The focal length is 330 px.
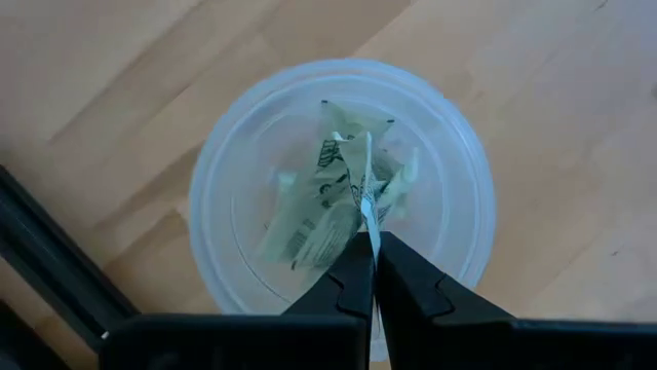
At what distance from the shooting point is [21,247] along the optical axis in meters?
0.177

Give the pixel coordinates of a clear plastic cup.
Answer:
(452, 145)

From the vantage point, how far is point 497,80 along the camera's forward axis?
199mm

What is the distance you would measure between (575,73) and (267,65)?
0.613 ft

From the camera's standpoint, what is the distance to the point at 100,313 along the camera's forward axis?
182 millimetres

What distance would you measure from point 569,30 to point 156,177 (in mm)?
262

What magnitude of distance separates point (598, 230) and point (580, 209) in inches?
0.74

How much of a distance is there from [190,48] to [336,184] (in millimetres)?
120

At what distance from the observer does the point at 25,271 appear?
0.583 ft

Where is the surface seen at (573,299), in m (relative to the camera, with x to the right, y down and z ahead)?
(0.154, 0.071, 0.209)

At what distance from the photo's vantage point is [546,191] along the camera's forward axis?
0.672 ft

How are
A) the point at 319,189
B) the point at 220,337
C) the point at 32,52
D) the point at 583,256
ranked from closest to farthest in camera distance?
the point at 220,337 < the point at 319,189 < the point at 32,52 < the point at 583,256

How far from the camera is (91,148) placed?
191 mm

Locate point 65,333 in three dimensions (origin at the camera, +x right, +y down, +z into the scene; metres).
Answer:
(-0.159, 0.087, 0.197)

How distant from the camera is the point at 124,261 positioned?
196 millimetres

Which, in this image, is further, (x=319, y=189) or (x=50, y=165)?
(x=50, y=165)

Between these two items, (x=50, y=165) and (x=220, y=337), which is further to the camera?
(x=50, y=165)

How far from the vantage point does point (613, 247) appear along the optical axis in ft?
0.684
